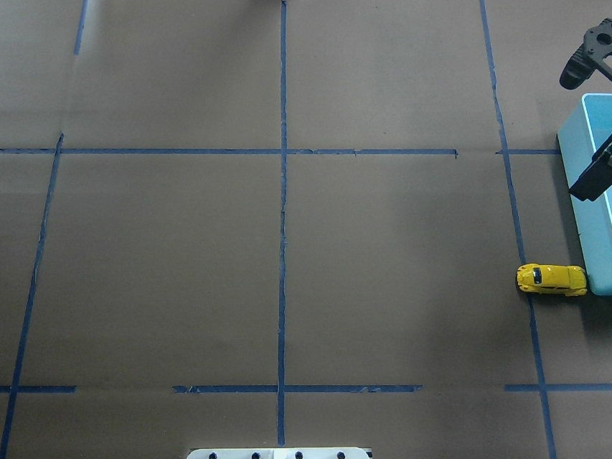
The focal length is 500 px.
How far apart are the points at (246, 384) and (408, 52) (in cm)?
67.8
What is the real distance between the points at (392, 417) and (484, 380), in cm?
15.3
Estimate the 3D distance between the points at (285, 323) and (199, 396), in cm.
16.8
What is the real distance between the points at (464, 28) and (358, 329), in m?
0.63
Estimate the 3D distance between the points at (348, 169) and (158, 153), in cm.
33.9
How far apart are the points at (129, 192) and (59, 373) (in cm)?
30.6
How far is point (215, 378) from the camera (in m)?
0.76
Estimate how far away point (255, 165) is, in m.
0.89
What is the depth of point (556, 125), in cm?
91.9
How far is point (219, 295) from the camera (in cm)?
80.4
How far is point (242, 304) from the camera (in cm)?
80.0
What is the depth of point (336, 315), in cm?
79.5
